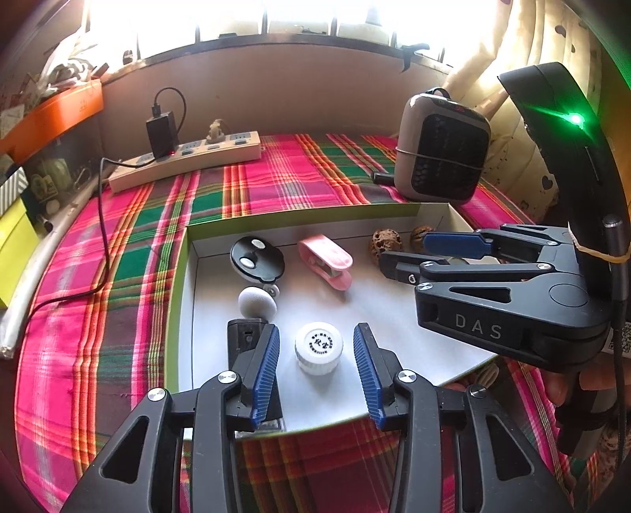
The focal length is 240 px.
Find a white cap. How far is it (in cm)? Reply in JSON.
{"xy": [318, 341], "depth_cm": 12.7}
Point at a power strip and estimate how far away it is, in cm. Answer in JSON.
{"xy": [193, 155], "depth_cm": 28.6}
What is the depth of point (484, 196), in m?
0.322
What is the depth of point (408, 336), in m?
0.151
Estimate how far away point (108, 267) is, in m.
0.172
